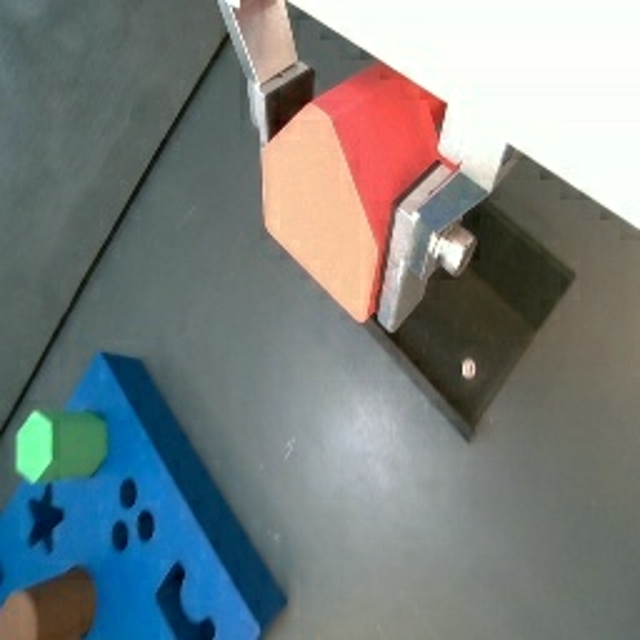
foreground pick, the surface at (181, 428) vs the surface at (443, 81) ... surface at (443, 81)
depth reading for the surface at (188, 538) (cm) ... 29.8
the surface at (443, 81) → the surface at (71, 293) length (cm) ... 46.1
the surface at (188, 538) distance from the surface at (156, 243) (cm) ... 23.0
viewer distance to the surface at (253, 321) (cm) ... 36.1
distance camera to the surface at (71, 293) (cm) ... 43.1
